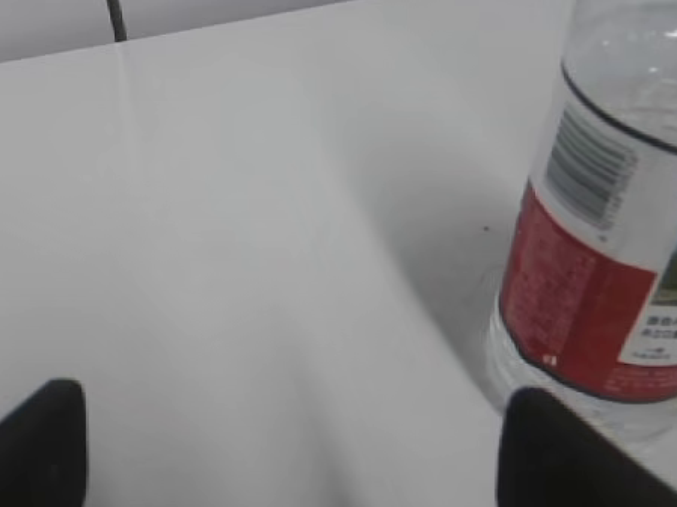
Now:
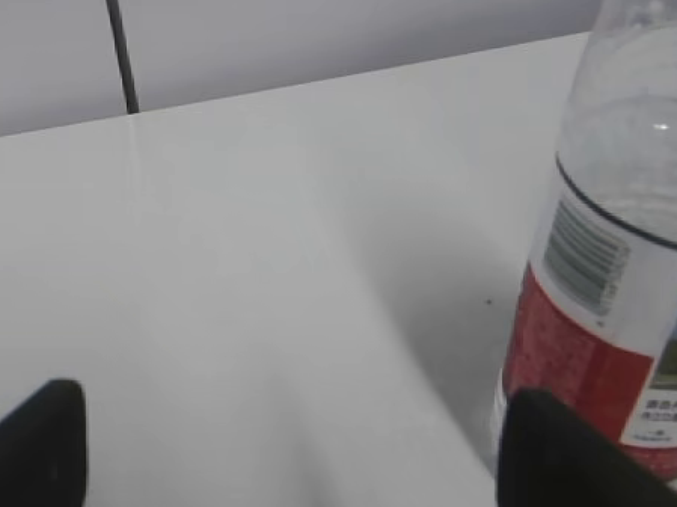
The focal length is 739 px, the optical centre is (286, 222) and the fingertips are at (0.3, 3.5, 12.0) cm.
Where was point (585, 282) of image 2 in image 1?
[588, 196]
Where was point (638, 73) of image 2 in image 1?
out of view
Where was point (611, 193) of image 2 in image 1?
[619, 101]
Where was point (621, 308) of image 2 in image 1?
[626, 221]
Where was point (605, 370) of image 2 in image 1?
[605, 286]
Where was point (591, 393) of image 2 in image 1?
[590, 310]
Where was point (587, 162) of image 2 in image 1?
[594, 69]
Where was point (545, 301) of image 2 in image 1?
[545, 217]
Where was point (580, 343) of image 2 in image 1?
[581, 260]
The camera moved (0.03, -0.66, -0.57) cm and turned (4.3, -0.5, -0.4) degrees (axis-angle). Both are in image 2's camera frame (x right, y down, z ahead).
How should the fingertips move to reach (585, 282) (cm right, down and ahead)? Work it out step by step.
Same point in image 1: (588, 196)
Lens distortion: small
With the camera's turn undone = (588, 196) rotated by (-4.3, 0.5, 0.4) degrees = (596, 254)
Parallax in y = 254 − 282 = -28 px
Pixels from centre = 254 − 222 = 32 px
Depth = (focal length × move down − pixels from centre × move ahead) ÷ parallax = (739 × (-0.66) − 32 × (-0.57)) ÷ (-28) = (-487.74 − (-18.24)) ÷ (-28) = -469.5 ÷ (-28) = 16.8 cm
Right of the camera = (x − centre x) × depth ÷ focal length = (585 − 286) × 16.8 ÷ 739 = 6.8 cm
Down from the camera = (y − centre y) × depth ÷ focal length = (282 − 222) × 16.8 ÷ 739 = 1.4 cm
From the fingertips = (right, down, depth) − fingertips = (6.8, 1.4, 16.8) − (0.3, 3.5, 12.0) = (6.5, -2.1, 4.8) cm
Between the fingers? no
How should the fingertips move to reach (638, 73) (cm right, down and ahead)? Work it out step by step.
Same point in image 1: out of view, so can't triangulate
Depth by eye ≈ 16.1 cm
Right of the camera = (x − centre x) × depth ÷ focal length = (638 − 286) × 16.1 ÷ 739 = 7.7 cm
Down from the camera = (y − centre y) × depth ÷ focal length = (73 − 222) × 16.1 ÷ 739 = -3.2 cm
From the fingertips = (right, down, depth) − fingertips = (7.7, -3.2, 16.1) − (0.3, 3.5, 12.0) = (7.4, -6.7, 4.1) cm
Between the fingers? no
